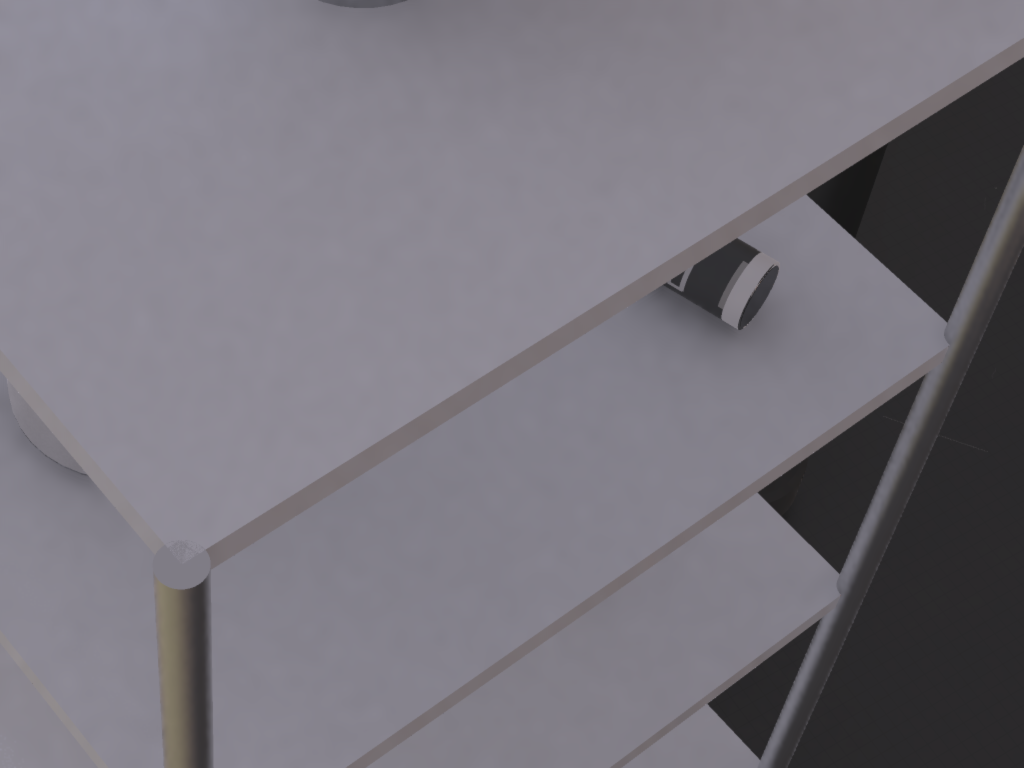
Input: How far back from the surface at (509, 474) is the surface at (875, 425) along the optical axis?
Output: 66.3 centimeters
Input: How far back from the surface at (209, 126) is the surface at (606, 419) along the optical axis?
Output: 16.6 centimeters
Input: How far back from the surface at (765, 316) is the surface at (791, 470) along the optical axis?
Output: 54.8 centimeters
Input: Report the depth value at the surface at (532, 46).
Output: 59.1 centimeters
